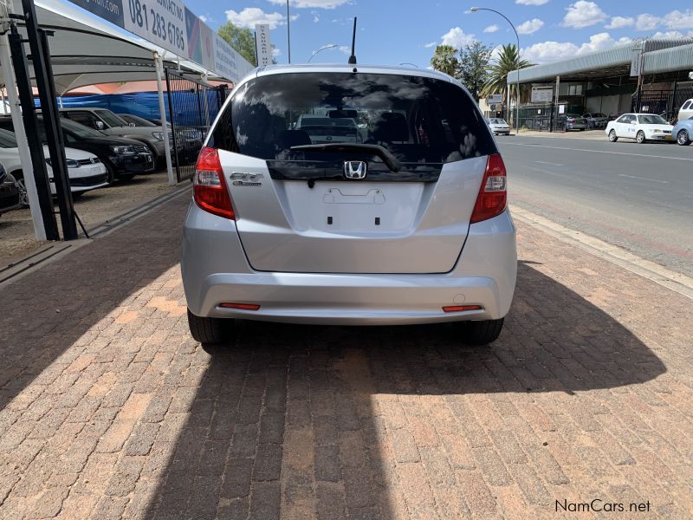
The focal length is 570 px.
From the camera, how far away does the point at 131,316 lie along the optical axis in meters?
4.48

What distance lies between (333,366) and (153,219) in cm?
611

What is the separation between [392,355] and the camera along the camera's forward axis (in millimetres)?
3742

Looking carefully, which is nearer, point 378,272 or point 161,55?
point 378,272

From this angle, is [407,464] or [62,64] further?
[62,64]

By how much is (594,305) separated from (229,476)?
340cm

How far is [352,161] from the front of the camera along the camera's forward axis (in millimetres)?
3031

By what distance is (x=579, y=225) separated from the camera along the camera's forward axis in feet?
26.7

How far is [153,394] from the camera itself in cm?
321

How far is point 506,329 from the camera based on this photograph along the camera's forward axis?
13.7ft

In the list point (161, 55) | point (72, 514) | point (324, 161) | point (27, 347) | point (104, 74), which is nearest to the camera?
point (72, 514)

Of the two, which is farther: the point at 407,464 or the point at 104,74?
the point at 104,74

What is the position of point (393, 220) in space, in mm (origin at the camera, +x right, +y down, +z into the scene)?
(253, -211, 3066)

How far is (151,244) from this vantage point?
7008mm

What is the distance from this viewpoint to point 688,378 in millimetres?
3396

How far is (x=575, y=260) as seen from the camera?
6.13 metres

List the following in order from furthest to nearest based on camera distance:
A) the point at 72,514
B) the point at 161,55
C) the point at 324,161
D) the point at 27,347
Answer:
the point at 161,55 → the point at 27,347 → the point at 324,161 → the point at 72,514

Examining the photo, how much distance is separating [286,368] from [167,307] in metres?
1.61

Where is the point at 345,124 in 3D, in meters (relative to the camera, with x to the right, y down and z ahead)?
(-0.01, -0.79, 3.32)

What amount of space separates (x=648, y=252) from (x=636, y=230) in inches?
51.1

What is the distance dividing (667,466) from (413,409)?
1185 mm

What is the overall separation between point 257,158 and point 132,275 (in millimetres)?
3134

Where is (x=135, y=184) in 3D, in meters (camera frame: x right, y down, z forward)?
(-5.34, -1.92, 14.52)
